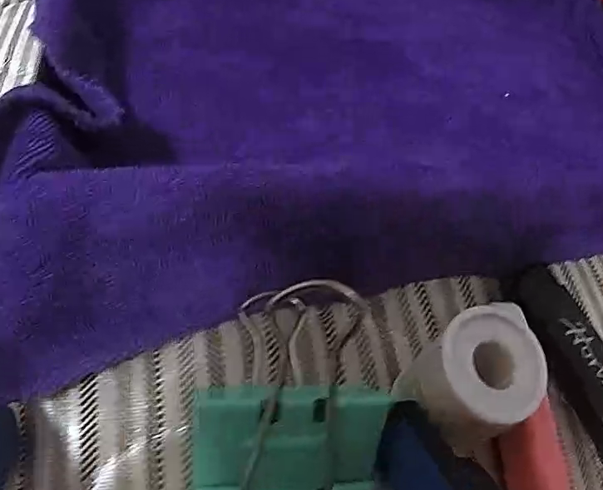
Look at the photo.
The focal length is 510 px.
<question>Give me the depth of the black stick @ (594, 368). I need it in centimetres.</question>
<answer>13.2 cm.</answer>
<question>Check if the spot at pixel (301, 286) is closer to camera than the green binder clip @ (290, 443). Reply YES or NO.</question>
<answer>NO.</answer>
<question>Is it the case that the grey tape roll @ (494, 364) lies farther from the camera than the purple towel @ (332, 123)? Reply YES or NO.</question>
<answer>NO.</answer>
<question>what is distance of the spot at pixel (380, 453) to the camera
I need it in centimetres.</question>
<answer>10.8 cm.</answer>
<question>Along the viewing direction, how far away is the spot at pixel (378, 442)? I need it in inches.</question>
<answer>4.2 in.</answer>
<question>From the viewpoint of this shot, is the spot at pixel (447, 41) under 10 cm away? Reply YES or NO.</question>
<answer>NO.</answer>
